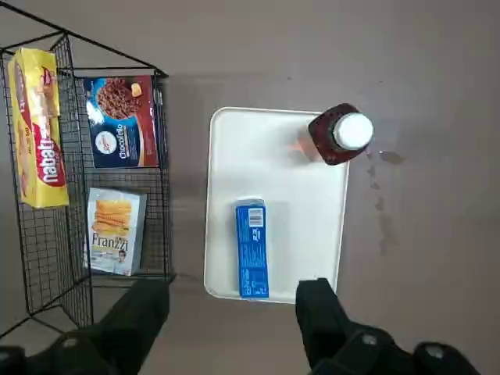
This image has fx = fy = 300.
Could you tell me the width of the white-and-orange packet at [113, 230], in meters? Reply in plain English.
Side to side, the width of the white-and-orange packet at [113, 230] is about 0.099 meters.
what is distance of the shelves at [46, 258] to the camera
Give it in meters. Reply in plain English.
The shelves at [46, 258] is at a depth of 0.625 meters.
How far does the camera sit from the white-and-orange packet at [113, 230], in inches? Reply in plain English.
The camera is separated from the white-and-orange packet at [113, 230] by 22.1 inches.
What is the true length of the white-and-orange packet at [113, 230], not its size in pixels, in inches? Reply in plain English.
In the real world, the longest dimension of the white-and-orange packet at [113, 230] is about 6.1 inches.
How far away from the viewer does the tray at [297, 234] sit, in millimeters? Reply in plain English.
The depth of the tray at [297, 234] is 596 millimeters.
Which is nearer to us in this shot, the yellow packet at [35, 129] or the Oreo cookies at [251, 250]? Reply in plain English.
Looking at the yellow packet at [35, 129] and the Oreo cookies at [251, 250], the camera sits closer to the yellow packet.
